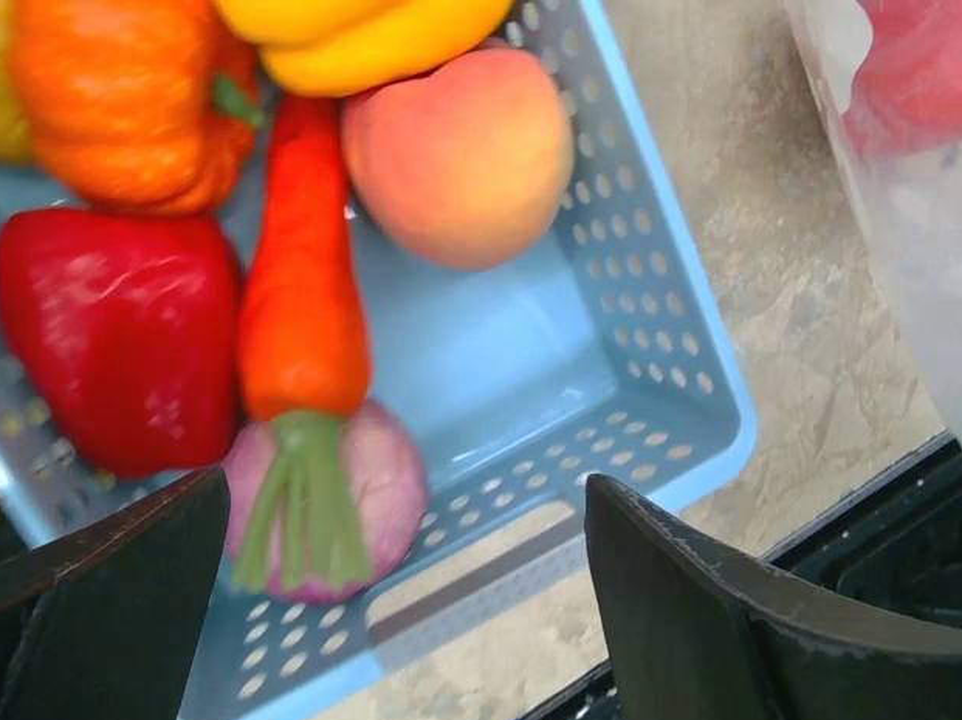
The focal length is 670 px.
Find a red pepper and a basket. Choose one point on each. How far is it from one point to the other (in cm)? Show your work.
Red pepper: at (116, 287), depth ≈ 19.2 cm
Basket: at (558, 370), depth ≈ 29.1 cm
Gap across the image ≈ 14.7 cm
Depth gap = 29.1 - 19.2 = 9.9 cm
Distance = √(gap across the image² + depth gap²) = √(14.7² + 9.9²) = 17.7 cm
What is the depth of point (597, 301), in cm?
27.6
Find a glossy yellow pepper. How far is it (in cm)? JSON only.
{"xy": [340, 45], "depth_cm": 18.6}
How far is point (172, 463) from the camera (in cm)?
22.0
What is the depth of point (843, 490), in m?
0.329
